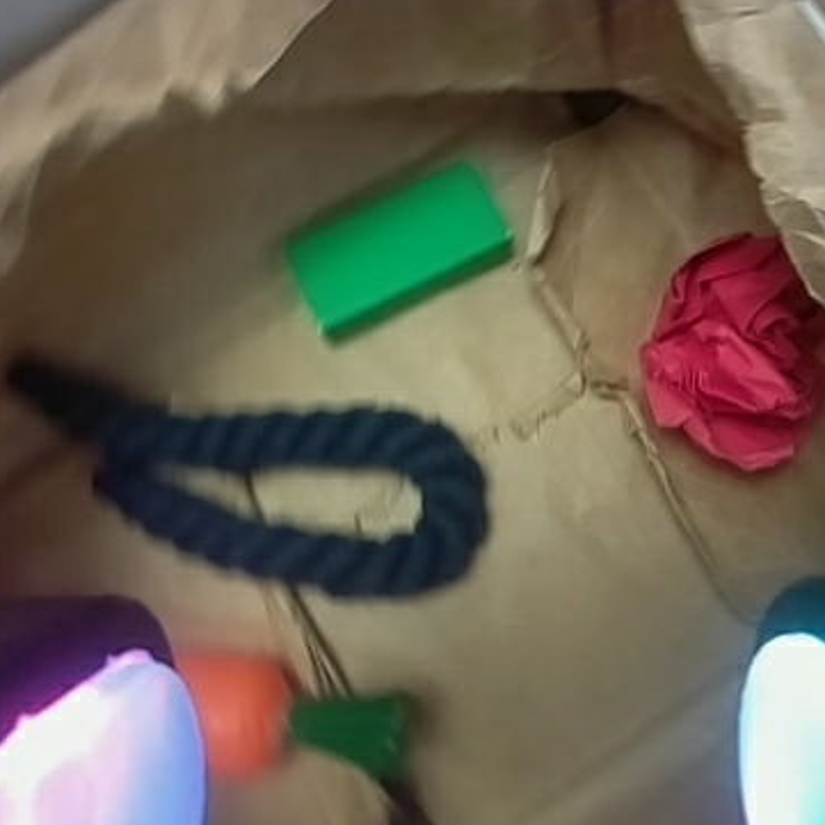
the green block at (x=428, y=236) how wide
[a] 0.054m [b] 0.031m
[b] 0.031m
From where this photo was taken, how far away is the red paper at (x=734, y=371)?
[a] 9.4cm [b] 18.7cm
[b] 18.7cm
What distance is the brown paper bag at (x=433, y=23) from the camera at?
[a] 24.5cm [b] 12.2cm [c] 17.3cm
[c] 17.3cm
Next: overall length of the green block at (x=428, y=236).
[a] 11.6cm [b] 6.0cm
[b] 6.0cm
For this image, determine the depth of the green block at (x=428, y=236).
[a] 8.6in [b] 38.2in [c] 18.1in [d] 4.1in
[a] 8.6in
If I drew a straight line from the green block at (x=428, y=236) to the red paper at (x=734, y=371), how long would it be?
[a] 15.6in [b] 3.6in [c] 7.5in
[b] 3.6in
